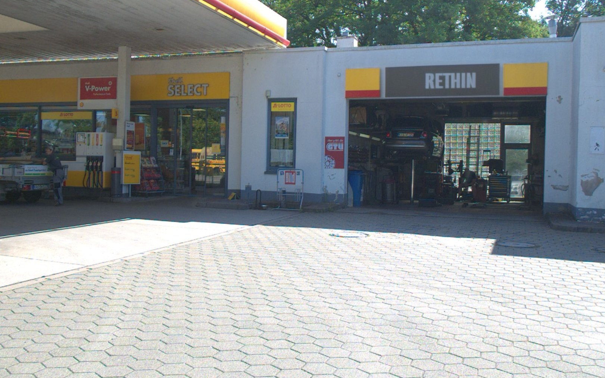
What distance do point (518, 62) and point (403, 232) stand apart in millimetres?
7701

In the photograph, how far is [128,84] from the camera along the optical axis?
18.9m

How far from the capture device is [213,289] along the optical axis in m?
6.34

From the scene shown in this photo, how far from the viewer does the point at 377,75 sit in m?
17.4

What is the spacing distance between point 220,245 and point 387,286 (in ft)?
11.2

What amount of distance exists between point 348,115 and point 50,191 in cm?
917

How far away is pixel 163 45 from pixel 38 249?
39.4 ft

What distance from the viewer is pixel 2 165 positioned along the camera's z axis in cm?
1607

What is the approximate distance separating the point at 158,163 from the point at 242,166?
3259 mm

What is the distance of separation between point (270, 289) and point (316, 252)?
2.37 m

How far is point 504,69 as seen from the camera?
1632 centimetres

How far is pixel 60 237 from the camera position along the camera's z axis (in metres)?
9.67

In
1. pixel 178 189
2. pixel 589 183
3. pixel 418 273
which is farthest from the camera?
pixel 178 189

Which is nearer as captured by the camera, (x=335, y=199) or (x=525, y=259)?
(x=525, y=259)

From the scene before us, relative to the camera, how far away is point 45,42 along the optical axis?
18.9 m

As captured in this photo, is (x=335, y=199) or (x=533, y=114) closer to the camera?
(x=335, y=199)

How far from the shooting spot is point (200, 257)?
8152 millimetres

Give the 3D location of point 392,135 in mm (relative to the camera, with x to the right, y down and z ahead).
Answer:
(2958, -1676, 19833)

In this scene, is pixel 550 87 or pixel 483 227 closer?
pixel 483 227

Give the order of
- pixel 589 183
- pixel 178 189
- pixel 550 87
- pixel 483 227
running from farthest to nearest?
pixel 178 189 > pixel 550 87 > pixel 589 183 > pixel 483 227

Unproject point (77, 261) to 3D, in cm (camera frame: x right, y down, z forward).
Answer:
(-283, 87, 756)

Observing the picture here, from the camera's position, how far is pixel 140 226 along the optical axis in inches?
447

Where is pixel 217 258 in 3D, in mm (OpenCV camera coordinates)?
(-1134, 893, 8086)
